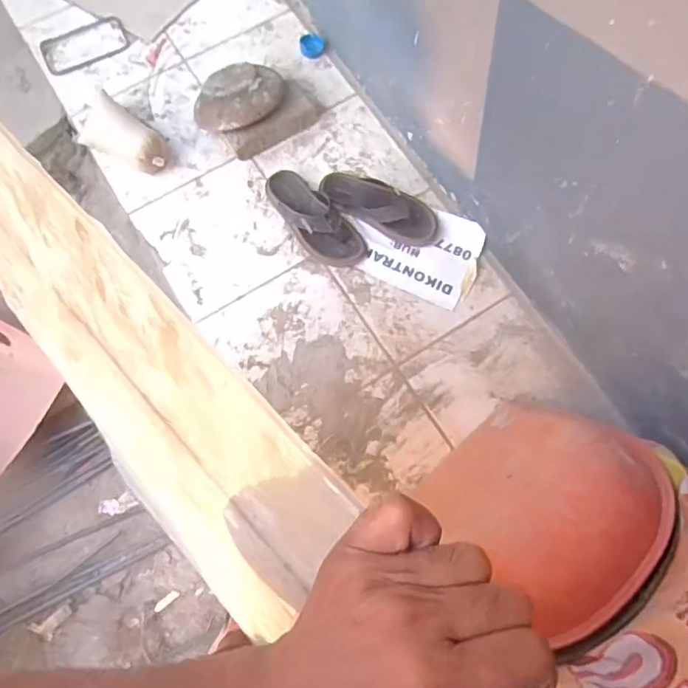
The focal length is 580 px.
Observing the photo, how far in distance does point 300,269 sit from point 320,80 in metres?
0.49

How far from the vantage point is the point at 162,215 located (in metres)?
1.29

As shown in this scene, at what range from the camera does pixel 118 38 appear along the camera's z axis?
4.798 ft

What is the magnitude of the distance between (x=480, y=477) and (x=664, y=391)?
0.36 metres

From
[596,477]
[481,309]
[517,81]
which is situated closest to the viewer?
[596,477]

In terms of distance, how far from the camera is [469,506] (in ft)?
2.90

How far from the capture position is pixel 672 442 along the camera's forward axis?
3.351 feet

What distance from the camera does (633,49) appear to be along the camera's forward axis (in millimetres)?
710

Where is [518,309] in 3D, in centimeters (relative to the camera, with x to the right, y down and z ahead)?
(36.4, -7.2, 122.0)

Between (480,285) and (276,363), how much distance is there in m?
0.46

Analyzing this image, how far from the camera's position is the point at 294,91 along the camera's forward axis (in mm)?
1322

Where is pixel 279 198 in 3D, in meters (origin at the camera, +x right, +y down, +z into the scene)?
(-0.142, -0.319, 1.287)

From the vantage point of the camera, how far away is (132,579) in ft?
4.21

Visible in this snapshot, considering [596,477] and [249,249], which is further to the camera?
[249,249]

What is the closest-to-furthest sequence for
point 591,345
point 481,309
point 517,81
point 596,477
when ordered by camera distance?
point 596,477
point 517,81
point 591,345
point 481,309

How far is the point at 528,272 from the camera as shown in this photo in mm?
1180

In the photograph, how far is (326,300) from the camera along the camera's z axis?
4.052 ft

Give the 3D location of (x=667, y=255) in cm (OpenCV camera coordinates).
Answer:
(46.0, -12.5, 83.2)

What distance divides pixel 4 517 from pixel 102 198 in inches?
31.69

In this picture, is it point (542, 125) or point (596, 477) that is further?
point (542, 125)

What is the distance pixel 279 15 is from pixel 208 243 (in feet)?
2.19

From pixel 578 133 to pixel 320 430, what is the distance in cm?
67.9

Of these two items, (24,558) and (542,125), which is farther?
(24,558)
